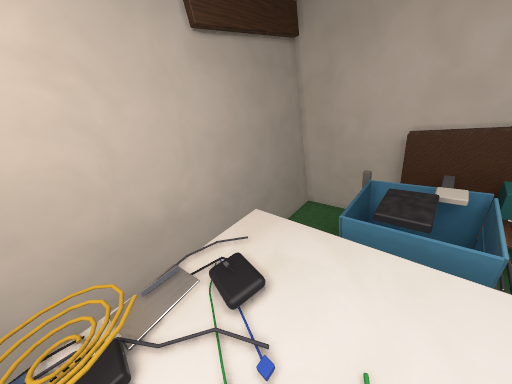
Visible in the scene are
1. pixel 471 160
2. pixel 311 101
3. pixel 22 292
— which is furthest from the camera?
pixel 311 101

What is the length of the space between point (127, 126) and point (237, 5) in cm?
118.6

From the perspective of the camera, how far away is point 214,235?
1642mm

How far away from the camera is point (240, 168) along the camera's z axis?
1.718 m

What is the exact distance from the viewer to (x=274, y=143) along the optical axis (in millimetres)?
1990

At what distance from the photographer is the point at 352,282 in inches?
28.01

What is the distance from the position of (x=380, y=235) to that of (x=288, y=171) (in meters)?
1.453

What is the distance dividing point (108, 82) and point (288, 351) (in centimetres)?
144.9

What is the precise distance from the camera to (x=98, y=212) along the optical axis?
1.044 m

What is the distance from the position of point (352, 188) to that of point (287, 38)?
1749 mm

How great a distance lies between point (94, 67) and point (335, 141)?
2066 mm

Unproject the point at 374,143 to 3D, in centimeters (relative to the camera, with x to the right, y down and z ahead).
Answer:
(117.5, -48.1, 182.3)

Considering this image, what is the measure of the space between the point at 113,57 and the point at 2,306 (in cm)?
132.4

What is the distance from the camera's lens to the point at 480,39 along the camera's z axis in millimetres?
1167

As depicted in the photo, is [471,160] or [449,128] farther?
[449,128]

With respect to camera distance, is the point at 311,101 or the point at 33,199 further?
the point at 311,101

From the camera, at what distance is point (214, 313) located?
2.323 feet

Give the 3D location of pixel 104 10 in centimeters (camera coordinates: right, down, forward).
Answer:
(-76.0, -91.1, 92.3)

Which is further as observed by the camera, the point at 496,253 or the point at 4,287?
the point at 4,287

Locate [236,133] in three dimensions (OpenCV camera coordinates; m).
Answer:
(-0.171, -0.514, 1.617)

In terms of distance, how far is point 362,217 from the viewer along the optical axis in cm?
129.6

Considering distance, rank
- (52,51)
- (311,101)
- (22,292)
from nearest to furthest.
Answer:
(52,51)
(22,292)
(311,101)

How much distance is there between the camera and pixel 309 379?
0.496 meters
